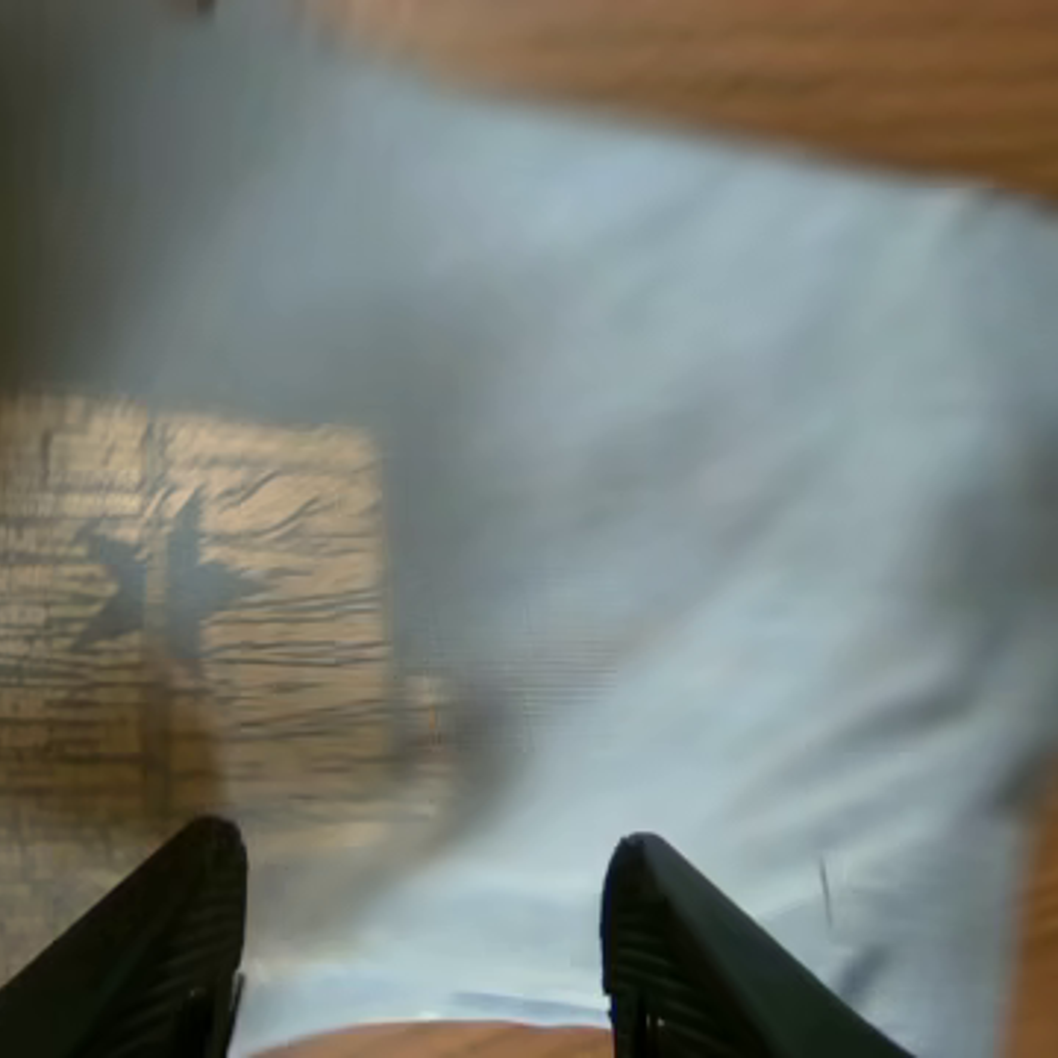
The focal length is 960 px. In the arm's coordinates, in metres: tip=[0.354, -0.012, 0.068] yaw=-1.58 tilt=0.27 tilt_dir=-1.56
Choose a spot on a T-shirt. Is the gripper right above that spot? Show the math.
T-shirt: pixel (257, 430)
Spot straight below the gripper: (306, 540)
Gap right in the picture ≈ -0.007 m
Gap up in the picture ≈ 0.021 m
Picture right, in the arm's axes = (cos(yaw), sin(yaw)) = (cos(-1.58), sin(-1.58)) = (-0.009, -1.000)
Picture up, in the arm's axes = (-sin(yaw), cos(yaw)) = (1.000, -0.009)
Move = gap right · picture right + gap up · picture up = -0.007 · (-0.009, -1.000) + 0.021 · (1.000, -0.009) = (0.021, 0.007) m
Target = tip + move = (0.354, -0.012) + (0.021, 0.007) = (0.375, -0.005) m
Distance to move = √(0.021² + 0.007²) = 0.022 m
Lined up (within 0.02 m)? 0.022 ≥ 0.02, so no
